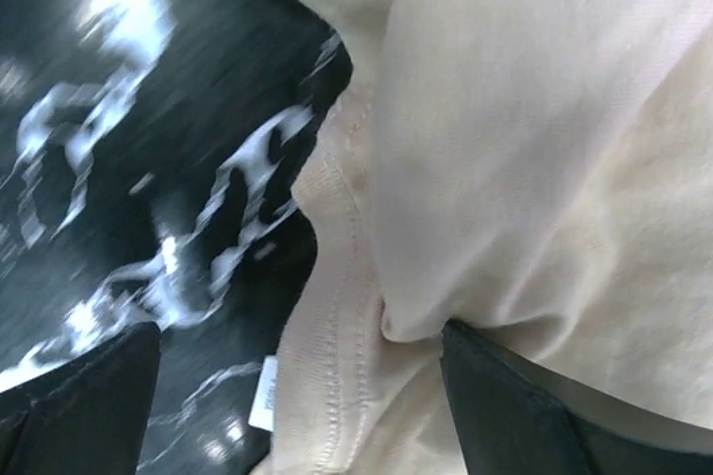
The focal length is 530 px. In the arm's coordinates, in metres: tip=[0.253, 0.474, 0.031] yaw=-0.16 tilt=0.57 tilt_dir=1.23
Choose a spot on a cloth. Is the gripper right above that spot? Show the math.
Cloth: at (515, 176)
Going straight down, the gripper lands at: (296, 335)
Error right in the image ≈ 0.046 m
Error up in the image ≈ 0.047 m
Image right, in the arm's axes = (cos(yaw), sin(yaw)) = (cos(-0.16), sin(-0.16)) = (0.987, -0.159)
Image up, in the arm's axes = (-sin(yaw), cos(yaw)) = (0.159, 0.987)
Move = error right × image right + error up × image up = 0.046 × (0.987, -0.159) + 0.047 × (0.159, 0.987) = (0.053, 0.039) m
New position = tip + move = (0.253, 0.474) + (0.053, 0.039) = (0.306, 0.513) m
Distance to move = √(0.053² + 0.039²) = 0.066 m
Lined up (within 0.02 m)? 0.066 ≥ 0.02, so no
